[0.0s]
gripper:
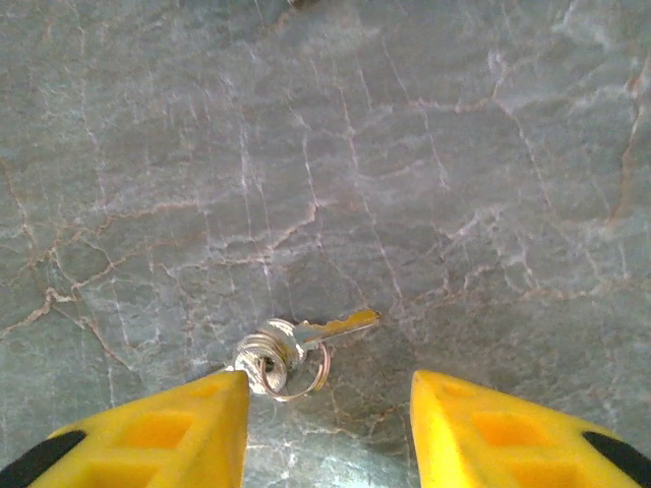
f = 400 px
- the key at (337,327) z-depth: 11 centimeters
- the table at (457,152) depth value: 11 centimeters
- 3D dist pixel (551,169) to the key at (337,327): 7 centimeters
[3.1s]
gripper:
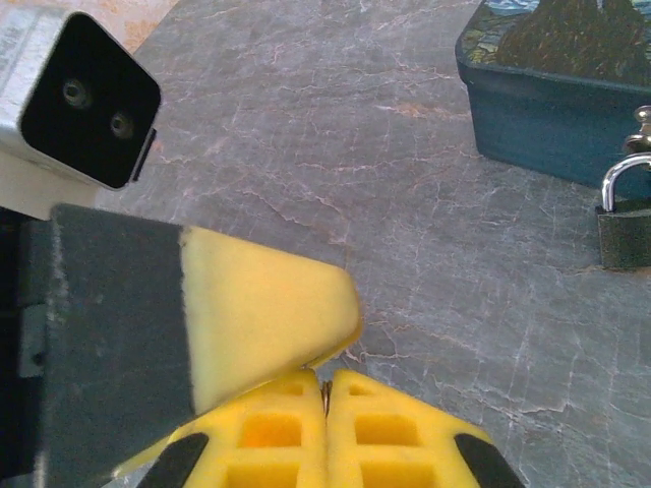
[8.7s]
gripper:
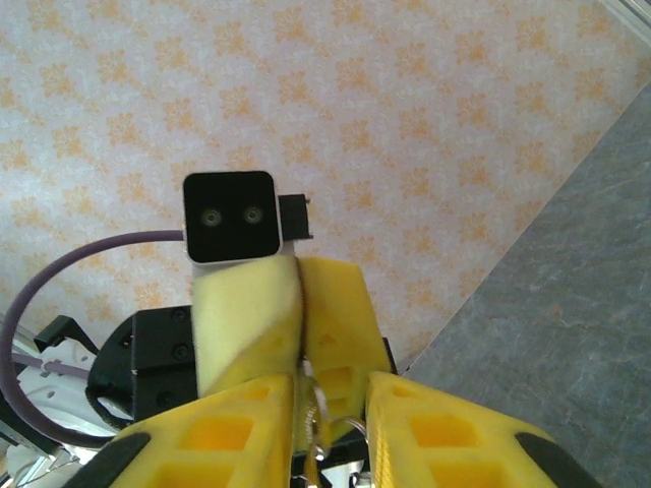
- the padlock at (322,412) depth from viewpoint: 10 centimeters
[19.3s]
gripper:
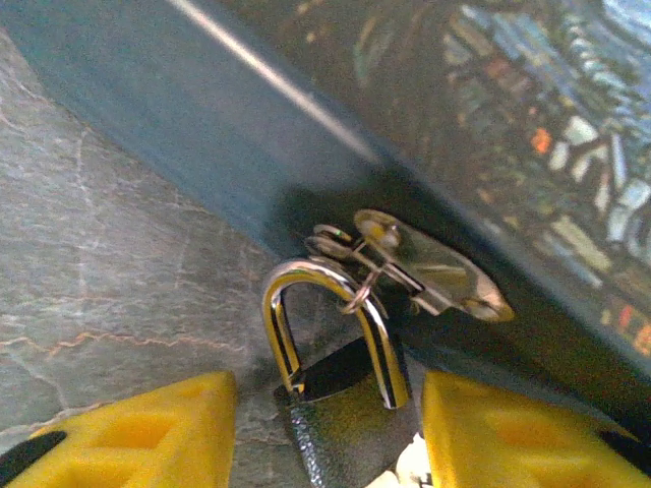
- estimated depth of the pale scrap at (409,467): 10 centimeters
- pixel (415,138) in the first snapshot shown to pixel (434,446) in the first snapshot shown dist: 8 centimeters
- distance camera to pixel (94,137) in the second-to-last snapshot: 64 centimeters
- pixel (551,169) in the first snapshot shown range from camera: 10 centimeters
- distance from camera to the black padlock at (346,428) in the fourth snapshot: 9 centimeters
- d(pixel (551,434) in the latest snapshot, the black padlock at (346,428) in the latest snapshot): 4 centimeters
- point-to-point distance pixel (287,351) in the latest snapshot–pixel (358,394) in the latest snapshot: 2 centimeters
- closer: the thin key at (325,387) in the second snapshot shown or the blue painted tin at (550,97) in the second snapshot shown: the thin key
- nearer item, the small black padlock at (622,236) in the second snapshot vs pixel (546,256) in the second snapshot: the small black padlock at (622,236) in the second snapshot
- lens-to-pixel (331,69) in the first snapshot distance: 12 centimeters
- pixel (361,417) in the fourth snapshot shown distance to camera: 9 centimeters
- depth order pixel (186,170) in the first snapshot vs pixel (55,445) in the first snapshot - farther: pixel (186,170) in the first snapshot
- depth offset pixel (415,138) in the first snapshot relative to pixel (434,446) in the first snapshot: 4 centimeters
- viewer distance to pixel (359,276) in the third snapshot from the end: 23 centimeters
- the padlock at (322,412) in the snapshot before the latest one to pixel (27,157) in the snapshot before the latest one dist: 76 centimeters
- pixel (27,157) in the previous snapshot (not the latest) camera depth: 64 centimeters
